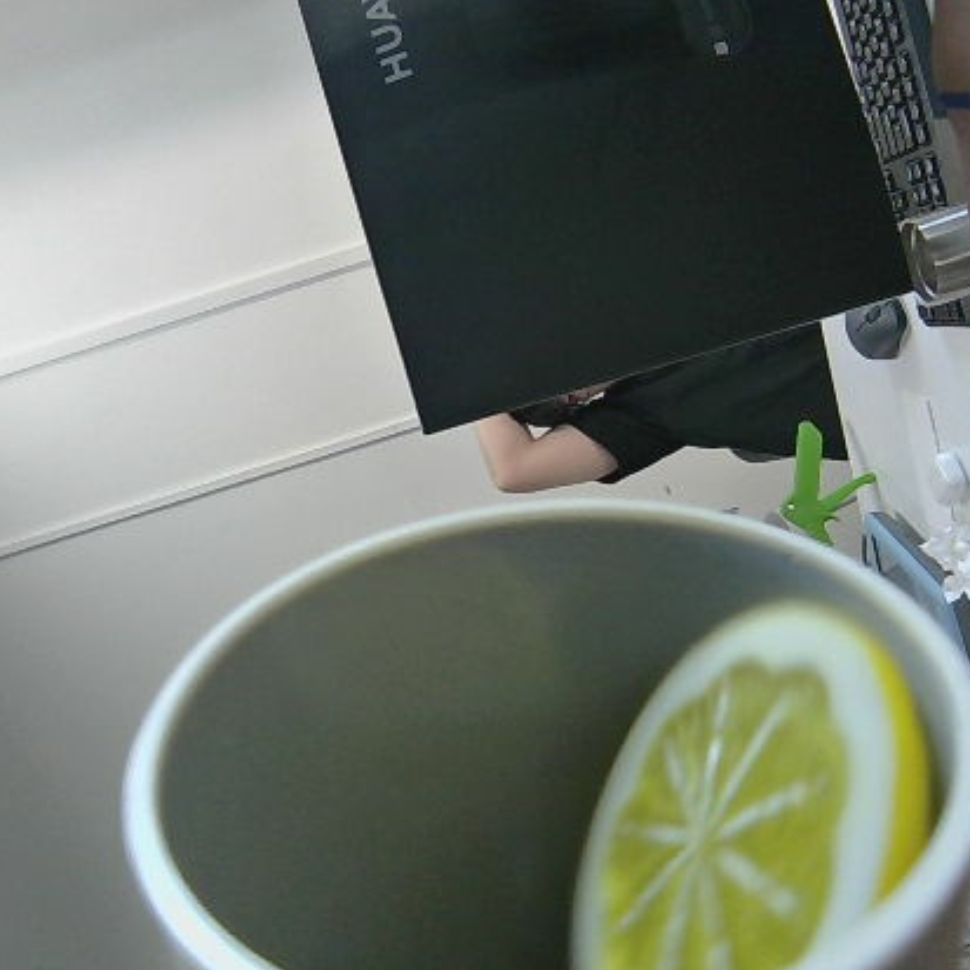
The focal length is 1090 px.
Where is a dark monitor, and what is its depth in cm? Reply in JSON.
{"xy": [597, 109], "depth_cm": 67.0}
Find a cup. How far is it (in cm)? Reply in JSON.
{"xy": [372, 762], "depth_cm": 13.5}
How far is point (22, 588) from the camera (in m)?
2.799
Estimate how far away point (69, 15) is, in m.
2.409
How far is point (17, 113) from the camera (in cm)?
246.2
